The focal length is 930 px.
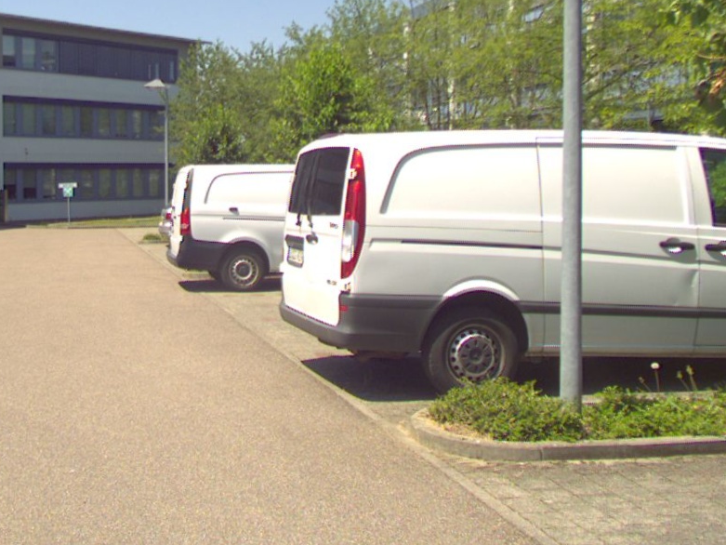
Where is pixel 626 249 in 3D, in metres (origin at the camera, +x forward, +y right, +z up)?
(7.16, 1.78, 0.18)

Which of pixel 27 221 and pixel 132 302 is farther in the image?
pixel 27 221

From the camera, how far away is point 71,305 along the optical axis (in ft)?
40.6

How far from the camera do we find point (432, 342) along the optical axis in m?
6.70

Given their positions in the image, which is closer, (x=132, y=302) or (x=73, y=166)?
(x=132, y=302)

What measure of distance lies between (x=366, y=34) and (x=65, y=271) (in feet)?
63.4

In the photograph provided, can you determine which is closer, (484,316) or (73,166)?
(484,316)

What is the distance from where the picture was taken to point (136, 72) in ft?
161

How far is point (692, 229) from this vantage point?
7317 millimetres

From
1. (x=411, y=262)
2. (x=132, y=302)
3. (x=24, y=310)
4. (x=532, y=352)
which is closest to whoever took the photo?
(x=411, y=262)

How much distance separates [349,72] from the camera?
16.6 m

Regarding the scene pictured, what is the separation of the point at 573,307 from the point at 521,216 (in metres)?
0.70

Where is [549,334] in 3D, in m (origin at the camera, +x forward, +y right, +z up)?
(7.00, 1.24, -0.40)

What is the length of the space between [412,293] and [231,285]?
7.41 metres

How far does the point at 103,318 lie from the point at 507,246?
5.76m

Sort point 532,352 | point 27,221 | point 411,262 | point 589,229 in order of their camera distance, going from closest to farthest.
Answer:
point 589,229, point 411,262, point 532,352, point 27,221

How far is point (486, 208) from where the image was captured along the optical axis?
6.84m

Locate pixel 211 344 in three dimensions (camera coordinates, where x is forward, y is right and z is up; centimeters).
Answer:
(917, -149, -70)

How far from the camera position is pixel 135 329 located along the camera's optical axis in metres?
10.1

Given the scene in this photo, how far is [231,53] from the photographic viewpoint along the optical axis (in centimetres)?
4516

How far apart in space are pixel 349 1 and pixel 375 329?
31140mm

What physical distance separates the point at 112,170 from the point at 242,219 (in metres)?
36.6

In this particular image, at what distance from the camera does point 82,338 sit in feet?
30.8
